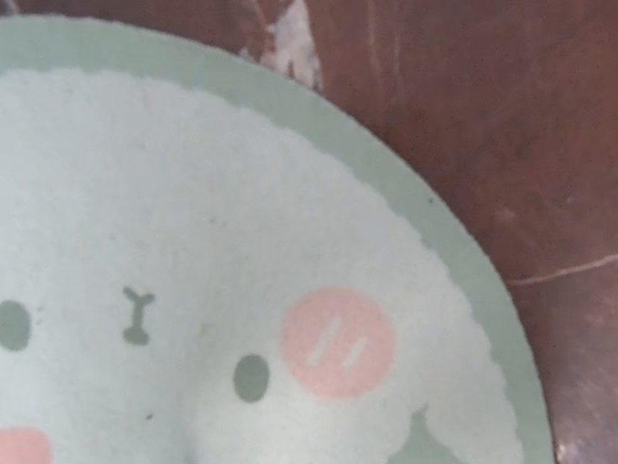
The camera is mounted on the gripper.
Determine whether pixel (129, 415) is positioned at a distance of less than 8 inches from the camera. Yes
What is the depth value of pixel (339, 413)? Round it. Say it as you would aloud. Three inches
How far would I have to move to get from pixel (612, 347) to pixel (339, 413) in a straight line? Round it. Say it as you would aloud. Two inches
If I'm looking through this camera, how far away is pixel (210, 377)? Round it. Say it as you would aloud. Four inches
